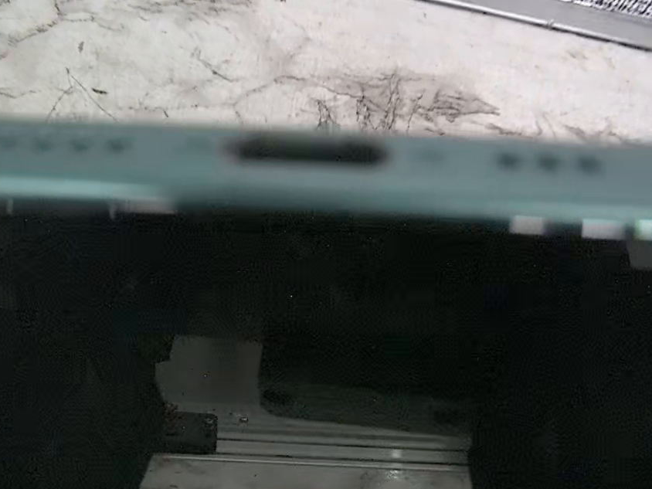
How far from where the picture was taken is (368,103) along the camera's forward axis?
0.309 metres

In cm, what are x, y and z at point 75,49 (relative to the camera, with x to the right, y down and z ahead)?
(-15.3, -11.1, 29.8)

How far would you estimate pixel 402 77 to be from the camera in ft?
1.037

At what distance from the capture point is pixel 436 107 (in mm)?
313

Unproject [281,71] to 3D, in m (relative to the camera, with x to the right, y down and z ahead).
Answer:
(-0.027, -0.098, 0.309)

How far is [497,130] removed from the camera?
0.312 m

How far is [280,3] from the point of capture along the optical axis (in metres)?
0.321

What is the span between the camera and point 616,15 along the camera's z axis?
368mm

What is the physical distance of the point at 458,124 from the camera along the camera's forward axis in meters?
0.311

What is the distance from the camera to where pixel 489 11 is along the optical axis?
1.166ft

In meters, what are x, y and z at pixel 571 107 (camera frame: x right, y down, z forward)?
(0.146, -0.078, 0.322)

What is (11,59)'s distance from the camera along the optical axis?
29.2 centimetres
